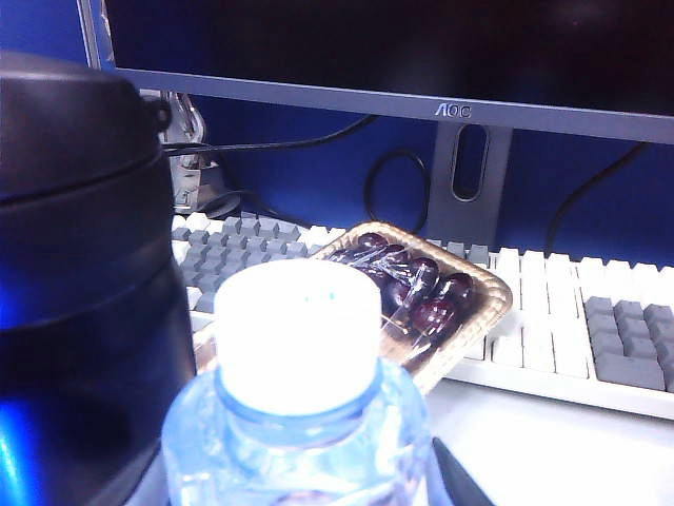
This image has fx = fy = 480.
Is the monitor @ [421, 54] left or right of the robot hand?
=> Right
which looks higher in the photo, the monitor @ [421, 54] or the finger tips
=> The monitor @ [421, 54]
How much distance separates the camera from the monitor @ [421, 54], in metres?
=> Approx. 0.319 m
